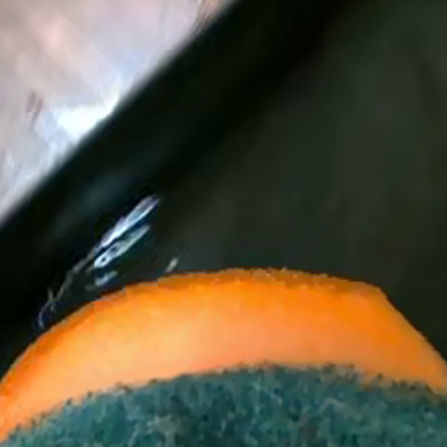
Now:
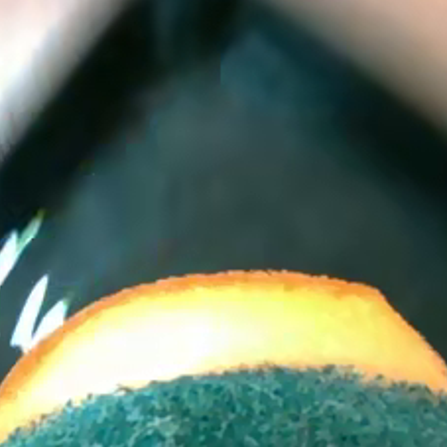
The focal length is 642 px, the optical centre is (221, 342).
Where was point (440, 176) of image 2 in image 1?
out of view
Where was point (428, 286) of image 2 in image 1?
out of view
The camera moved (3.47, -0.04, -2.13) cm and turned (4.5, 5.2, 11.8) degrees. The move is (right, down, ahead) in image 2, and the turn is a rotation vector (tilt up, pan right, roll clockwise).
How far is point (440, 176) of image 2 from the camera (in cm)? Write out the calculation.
In image 1: out of view, so can't triangulate
Estimated depth ≈ 19.7 cm
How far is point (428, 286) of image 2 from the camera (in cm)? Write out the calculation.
In image 1: out of view, so can't triangulate
Estimated depth ≈ 19.4 cm
